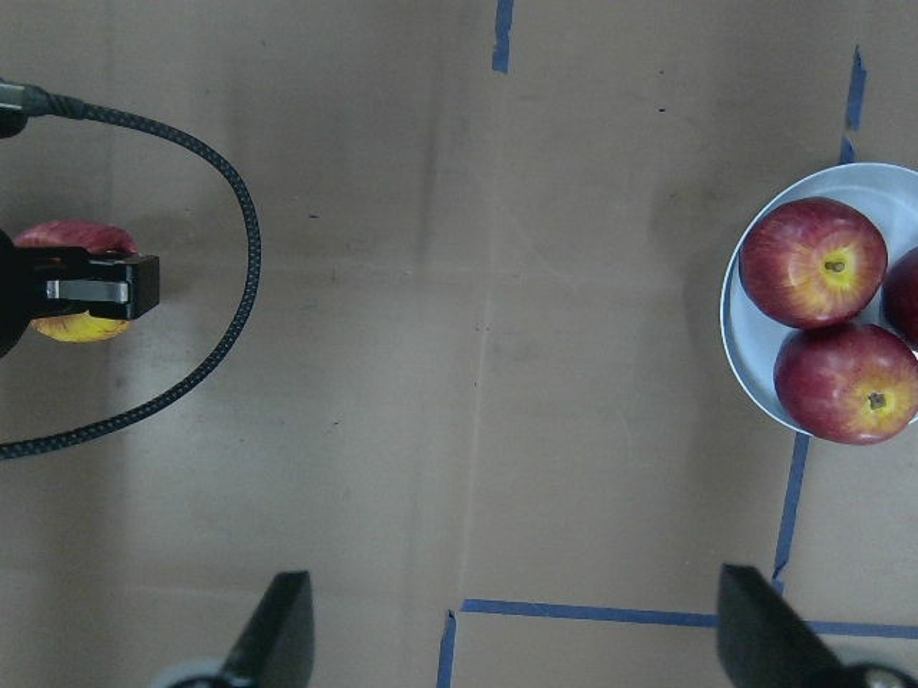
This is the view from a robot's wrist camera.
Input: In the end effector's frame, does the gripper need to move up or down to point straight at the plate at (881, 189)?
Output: up
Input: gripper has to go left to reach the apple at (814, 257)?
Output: no
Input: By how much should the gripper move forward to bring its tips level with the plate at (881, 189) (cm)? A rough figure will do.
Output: 30 cm
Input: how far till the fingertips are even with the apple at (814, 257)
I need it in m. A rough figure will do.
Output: 0.24 m
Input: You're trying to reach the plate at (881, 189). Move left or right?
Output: right
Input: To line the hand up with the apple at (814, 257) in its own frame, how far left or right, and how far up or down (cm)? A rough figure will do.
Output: 19 cm to the right; 8 cm up
